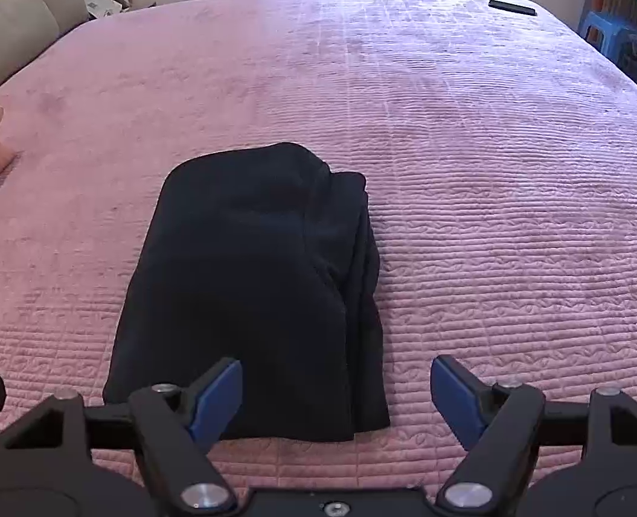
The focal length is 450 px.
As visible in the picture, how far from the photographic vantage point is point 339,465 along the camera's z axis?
1.090 feet

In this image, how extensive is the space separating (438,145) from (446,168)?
62 millimetres

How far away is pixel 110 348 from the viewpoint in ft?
1.397

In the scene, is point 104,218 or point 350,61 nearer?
point 104,218

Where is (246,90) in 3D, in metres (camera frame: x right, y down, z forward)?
(-0.143, -0.327, 0.825)

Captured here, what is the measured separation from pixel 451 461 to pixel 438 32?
41.43 inches

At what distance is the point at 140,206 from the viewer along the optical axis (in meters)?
0.592

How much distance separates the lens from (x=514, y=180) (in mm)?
574

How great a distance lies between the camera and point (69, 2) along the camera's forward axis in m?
1.407

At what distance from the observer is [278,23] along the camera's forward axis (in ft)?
3.697

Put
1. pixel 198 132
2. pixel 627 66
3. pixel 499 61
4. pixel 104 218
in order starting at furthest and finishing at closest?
pixel 627 66, pixel 499 61, pixel 198 132, pixel 104 218

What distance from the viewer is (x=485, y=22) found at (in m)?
1.101

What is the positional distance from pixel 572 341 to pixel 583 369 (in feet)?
0.108

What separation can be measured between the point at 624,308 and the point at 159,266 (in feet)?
1.577

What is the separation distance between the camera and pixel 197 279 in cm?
37.6

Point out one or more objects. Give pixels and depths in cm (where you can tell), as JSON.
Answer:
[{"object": "dark navy garment", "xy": [256, 294]}, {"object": "dark remote", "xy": [512, 7], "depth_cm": 123.7}]

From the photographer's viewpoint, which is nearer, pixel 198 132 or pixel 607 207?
pixel 607 207

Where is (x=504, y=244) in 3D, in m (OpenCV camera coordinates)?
(0.216, -0.017, 0.491)
